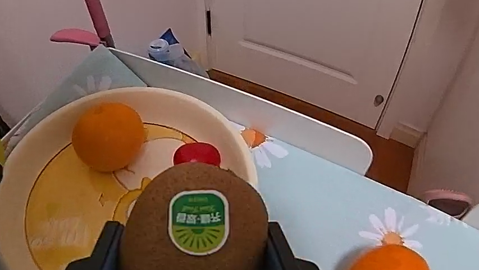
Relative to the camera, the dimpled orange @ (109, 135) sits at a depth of 252 mm.
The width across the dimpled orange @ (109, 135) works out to 56 mm.
